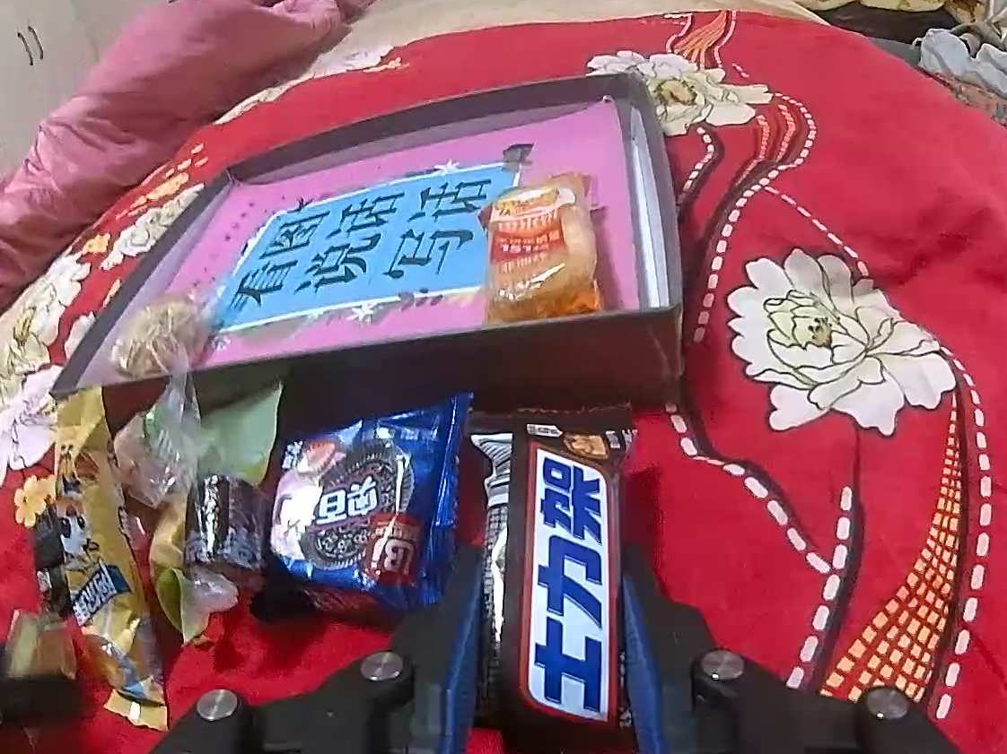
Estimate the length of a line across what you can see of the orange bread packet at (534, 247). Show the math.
Real size ≈ 3.5 cm
Endpoints: (489, 252), (596, 242)
Size in the image = sqrt((596 - 489)^2 + (252 - 242)^2) = 107 px
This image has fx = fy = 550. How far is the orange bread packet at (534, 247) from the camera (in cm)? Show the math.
Depth = focal length * real size / size in the image = 550 * 3.5 / 107 = 18.0 cm
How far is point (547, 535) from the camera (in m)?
0.102
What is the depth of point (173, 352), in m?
0.204
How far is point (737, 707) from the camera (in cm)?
6.5
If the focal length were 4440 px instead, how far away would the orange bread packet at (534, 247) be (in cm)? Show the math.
Depth = focal length * real size / size in the image = 4440 * 3.5 / 107 = 145.2 cm
